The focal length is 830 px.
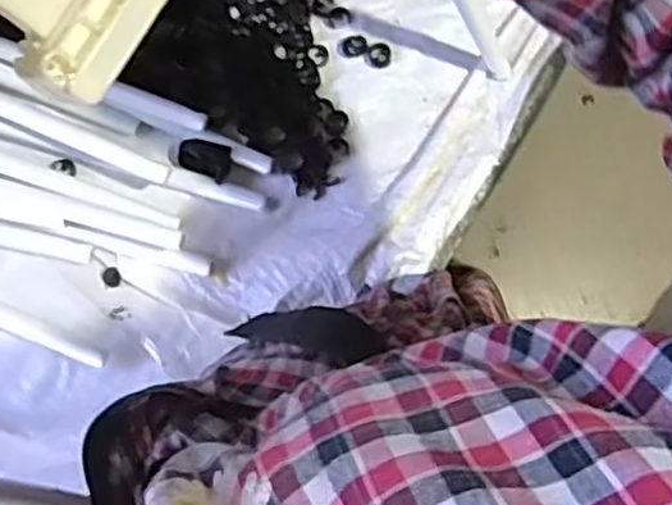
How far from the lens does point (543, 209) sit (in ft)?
4.496

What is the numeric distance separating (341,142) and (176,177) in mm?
135

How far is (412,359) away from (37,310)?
389 mm

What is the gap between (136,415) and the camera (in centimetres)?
49.6

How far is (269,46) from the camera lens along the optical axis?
0.668 metres

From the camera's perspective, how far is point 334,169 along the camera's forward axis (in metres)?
0.663

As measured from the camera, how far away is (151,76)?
0.644m

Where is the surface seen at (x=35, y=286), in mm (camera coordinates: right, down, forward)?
(-231, 23, 632)

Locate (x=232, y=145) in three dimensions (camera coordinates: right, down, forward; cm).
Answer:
(-8.4, -8.8, 65.4)

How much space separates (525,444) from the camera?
0.223 metres

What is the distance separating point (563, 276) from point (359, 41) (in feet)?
2.692

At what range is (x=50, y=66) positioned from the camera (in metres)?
0.320

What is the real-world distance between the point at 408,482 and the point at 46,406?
1.575ft

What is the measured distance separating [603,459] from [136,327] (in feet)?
1.588

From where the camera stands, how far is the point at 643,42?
0.998ft

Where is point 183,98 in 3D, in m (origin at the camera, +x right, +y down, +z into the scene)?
(-0.123, -0.125, 0.649)

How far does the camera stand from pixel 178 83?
2.123 ft
